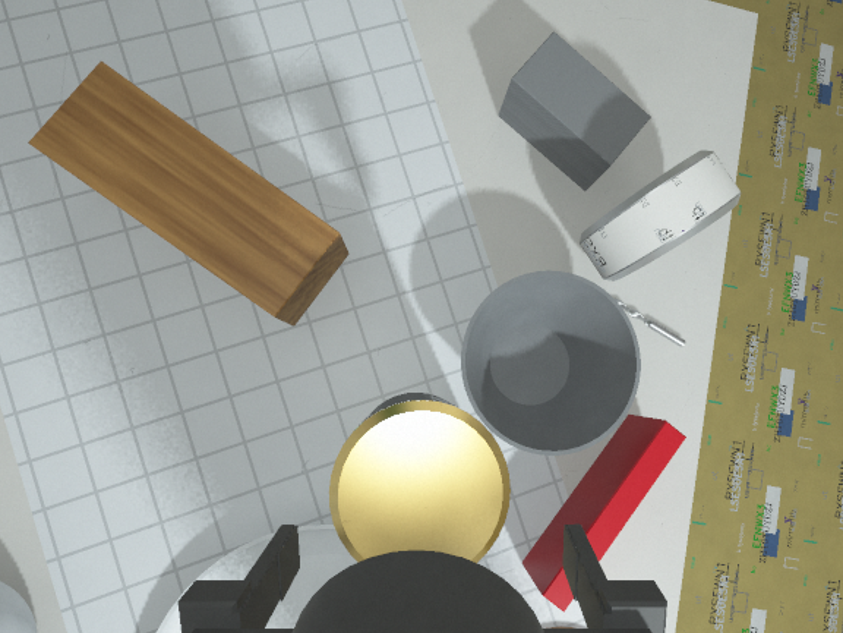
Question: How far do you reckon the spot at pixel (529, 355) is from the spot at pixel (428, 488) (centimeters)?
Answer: 14.1 cm

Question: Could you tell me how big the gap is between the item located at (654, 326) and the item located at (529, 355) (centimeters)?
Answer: 3.5 cm

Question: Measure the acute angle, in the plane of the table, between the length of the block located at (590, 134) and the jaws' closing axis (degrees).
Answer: 40 deg

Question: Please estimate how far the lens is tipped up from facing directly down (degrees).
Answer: 8 deg

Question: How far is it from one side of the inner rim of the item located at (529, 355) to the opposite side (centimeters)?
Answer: 9.7 cm

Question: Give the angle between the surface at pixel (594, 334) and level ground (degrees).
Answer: 64 deg

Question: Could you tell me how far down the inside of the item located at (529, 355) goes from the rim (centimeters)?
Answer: 4.7 cm

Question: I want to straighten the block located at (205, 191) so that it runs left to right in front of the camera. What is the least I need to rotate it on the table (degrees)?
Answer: 36 deg

